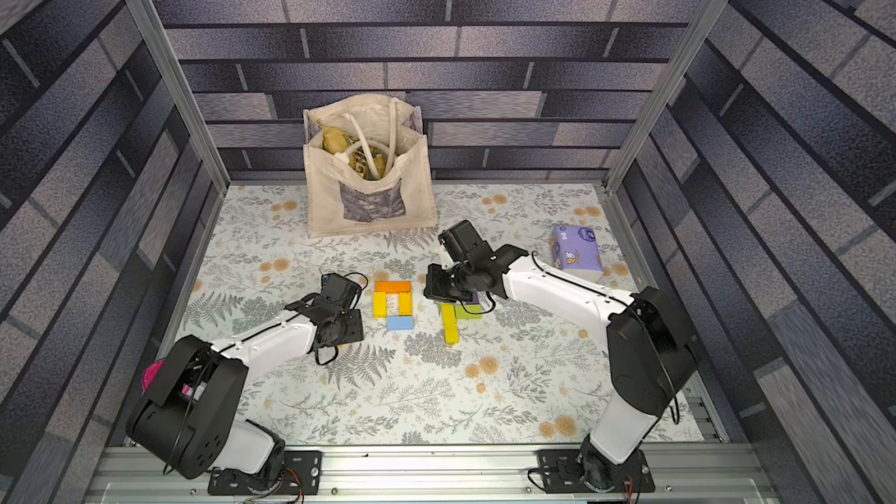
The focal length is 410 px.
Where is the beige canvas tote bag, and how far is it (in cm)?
(368, 161), 97.4 cm
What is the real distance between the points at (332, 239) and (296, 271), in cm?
13.0
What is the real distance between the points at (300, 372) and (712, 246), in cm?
92.5
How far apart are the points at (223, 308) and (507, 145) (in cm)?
87.8
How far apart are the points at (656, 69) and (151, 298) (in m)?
1.312
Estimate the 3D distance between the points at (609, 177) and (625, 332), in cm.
91.0
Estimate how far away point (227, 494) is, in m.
0.734
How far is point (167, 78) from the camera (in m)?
0.976
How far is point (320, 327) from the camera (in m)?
0.656
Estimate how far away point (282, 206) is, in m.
1.185
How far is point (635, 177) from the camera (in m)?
1.164
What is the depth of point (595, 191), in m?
1.224
